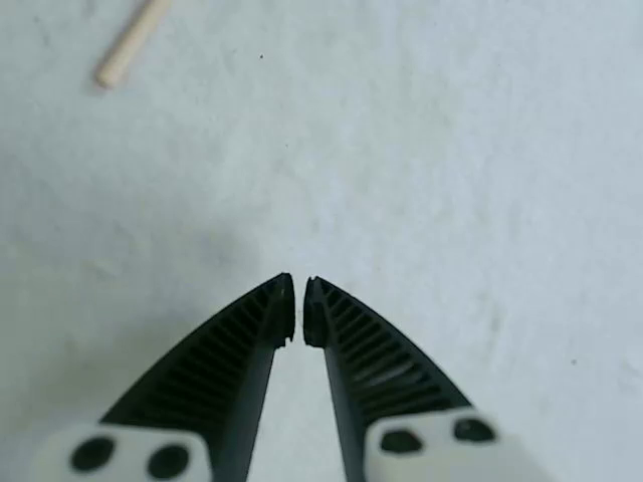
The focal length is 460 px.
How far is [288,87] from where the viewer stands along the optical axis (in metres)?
0.201

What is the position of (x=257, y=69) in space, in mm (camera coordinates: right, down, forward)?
(-25, -71, 196)

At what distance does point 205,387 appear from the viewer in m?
0.094

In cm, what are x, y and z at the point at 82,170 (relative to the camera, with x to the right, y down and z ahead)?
(-8.6, -2.4, 16.8)

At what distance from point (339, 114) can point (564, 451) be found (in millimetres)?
212

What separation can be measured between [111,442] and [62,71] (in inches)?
5.66

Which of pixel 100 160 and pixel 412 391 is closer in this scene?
pixel 412 391

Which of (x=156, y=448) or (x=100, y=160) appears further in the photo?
(x=100, y=160)

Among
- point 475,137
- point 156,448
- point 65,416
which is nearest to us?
point 156,448

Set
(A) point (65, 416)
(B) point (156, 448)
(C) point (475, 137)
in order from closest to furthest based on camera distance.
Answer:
(B) point (156, 448), (A) point (65, 416), (C) point (475, 137)

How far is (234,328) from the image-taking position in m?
0.113

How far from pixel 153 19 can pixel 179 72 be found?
21 millimetres

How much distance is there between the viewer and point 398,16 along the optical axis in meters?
0.221

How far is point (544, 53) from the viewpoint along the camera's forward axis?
0.252 meters

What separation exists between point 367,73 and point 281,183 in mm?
69

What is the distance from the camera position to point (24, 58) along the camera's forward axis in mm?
164

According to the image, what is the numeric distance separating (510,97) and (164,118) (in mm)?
177

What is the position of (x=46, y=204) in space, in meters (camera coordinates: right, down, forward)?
(-0.096, -0.011, 0.162)

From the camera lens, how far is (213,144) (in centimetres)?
18.6

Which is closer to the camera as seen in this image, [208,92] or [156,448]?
[156,448]

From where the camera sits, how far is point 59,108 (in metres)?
0.167

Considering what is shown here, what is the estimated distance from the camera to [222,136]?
0.188 meters

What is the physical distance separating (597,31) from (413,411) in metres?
0.278
